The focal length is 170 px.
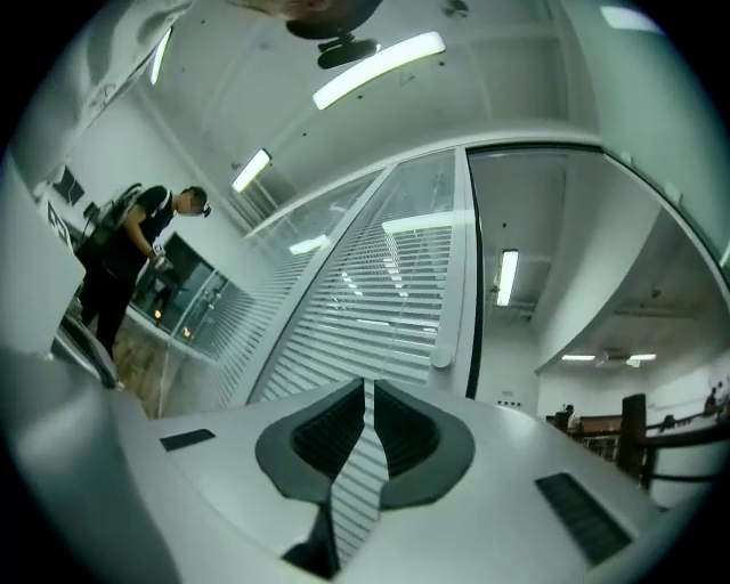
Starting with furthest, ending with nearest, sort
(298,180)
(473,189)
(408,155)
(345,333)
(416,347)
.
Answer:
(298,180), (408,155), (473,189), (345,333), (416,347)

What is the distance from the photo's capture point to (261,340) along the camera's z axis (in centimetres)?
44.7

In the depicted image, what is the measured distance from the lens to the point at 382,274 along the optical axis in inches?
16.44

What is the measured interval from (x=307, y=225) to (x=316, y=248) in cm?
41.3

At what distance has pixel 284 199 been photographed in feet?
9.768

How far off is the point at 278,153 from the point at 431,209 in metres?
3.239

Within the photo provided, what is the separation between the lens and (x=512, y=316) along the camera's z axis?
10.561 feet

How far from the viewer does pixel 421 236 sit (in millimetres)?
429

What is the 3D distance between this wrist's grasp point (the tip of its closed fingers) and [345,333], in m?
0.263

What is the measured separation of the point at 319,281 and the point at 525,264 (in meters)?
3.300

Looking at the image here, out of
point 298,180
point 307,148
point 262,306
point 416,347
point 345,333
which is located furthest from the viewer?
point 298,180

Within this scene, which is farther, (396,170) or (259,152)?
(259,152)

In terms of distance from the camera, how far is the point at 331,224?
77.4 cm

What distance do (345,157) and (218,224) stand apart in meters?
3.148

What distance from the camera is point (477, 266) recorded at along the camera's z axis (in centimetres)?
27.9

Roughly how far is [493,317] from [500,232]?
7.082 feet

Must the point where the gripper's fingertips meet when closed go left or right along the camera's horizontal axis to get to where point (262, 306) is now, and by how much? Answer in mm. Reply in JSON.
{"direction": "left", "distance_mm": 396}

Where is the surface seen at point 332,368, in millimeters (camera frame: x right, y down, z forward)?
(-72, 151, 326)

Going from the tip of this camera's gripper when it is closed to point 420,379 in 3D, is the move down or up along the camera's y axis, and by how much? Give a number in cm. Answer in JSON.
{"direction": "down", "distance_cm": 7.3}

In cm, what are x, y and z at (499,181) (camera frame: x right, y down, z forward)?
(165.0, -141.9, 162.7)

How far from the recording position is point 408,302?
329mm

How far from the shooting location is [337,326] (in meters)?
0.387

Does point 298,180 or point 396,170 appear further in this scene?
point 298,180

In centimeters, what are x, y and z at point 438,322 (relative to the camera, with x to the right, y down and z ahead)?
(11.7, 4.7, 27.3)

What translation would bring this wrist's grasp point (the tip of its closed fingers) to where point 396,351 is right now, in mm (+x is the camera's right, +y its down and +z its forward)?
(55, 46, 177)

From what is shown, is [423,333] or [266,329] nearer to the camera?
[423,333]

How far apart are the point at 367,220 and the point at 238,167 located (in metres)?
3.800
